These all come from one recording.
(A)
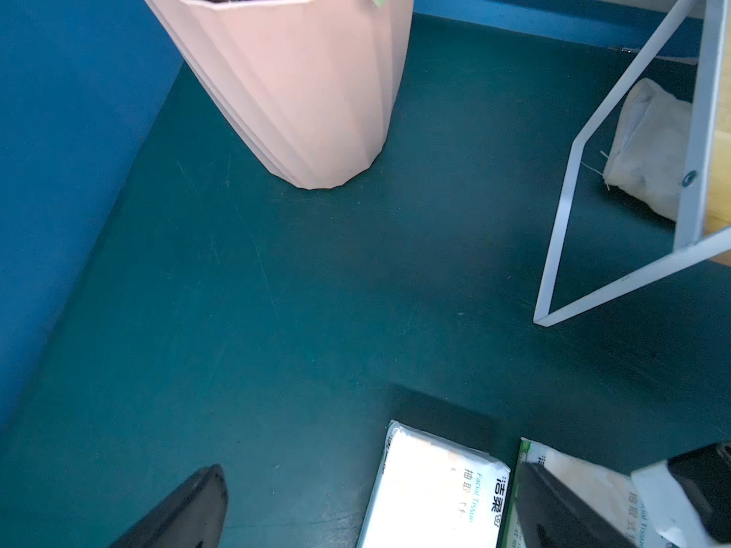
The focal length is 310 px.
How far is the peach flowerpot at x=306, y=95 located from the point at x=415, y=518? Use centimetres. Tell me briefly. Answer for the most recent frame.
Just about 27.2 centimeters.

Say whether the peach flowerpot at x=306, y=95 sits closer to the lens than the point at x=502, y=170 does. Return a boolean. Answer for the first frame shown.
True

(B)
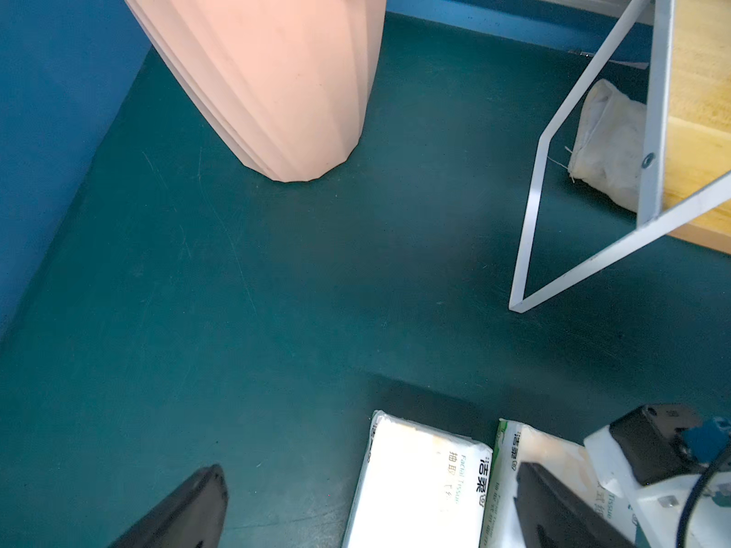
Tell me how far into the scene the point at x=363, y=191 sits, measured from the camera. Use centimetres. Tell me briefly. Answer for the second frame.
I'd say 32.2 centimeters.

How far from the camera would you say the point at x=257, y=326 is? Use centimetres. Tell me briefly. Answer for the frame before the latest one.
29.3 centimeters.

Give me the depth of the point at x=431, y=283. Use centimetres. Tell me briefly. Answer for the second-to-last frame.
About 29.7 centimeters.

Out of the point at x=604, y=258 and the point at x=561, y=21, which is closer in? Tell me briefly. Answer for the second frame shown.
The point at x=604, y=258 is in front.

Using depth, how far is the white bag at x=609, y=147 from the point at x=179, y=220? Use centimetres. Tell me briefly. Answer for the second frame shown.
The distance is about 45.0 centimeters.

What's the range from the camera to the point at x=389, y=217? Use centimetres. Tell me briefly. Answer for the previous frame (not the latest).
Estimated at 31.7 centimeters.

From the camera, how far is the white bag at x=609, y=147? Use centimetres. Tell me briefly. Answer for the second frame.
I'd estimate 32.5 centimeters.

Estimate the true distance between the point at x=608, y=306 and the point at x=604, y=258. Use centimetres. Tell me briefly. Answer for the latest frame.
~15.4 centimeters

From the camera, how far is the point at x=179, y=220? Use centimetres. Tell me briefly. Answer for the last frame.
I'd say 31.1 centimeters.

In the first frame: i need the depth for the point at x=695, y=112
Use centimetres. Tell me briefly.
Maybe 15.8 centimeters.

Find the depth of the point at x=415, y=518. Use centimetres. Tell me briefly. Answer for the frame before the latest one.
Maybe 20.4 centimeters.

